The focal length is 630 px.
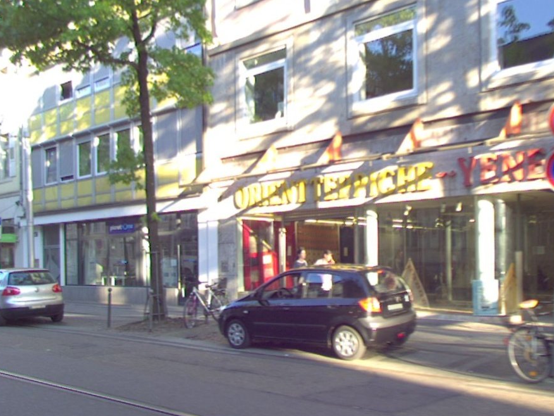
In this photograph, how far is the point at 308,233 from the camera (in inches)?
838

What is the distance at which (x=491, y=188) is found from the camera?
13.4m

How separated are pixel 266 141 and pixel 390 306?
354 inches

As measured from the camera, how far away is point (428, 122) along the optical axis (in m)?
14.6

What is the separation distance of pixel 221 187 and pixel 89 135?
7760mm

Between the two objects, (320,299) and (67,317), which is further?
(67,317)

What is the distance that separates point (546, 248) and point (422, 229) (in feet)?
23.1

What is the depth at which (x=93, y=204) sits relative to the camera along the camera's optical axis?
79.1 feet

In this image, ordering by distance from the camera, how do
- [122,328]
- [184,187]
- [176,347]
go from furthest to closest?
1. [184,187]
2. [122,328]
3. [176,347]

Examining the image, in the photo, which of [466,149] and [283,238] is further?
[283,238]

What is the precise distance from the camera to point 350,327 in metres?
9.81

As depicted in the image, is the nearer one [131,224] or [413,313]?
[413,313]

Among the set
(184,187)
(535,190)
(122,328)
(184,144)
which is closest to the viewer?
(535,190)

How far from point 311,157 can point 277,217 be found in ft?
9.74

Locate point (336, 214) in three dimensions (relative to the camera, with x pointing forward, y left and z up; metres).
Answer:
(17.03, -1.59, -0.17)

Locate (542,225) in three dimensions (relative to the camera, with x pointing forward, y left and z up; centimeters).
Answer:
(1833, -776, -50)

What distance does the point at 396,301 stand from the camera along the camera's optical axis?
1015 cm

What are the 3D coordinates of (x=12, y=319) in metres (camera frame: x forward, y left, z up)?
(16.12, 6.77, -2.78)

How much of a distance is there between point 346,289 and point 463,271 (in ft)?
31.4

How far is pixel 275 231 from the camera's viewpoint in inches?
793

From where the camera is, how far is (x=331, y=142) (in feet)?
52.7

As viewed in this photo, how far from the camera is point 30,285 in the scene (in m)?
17.0

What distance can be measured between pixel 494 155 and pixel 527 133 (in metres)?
0.88
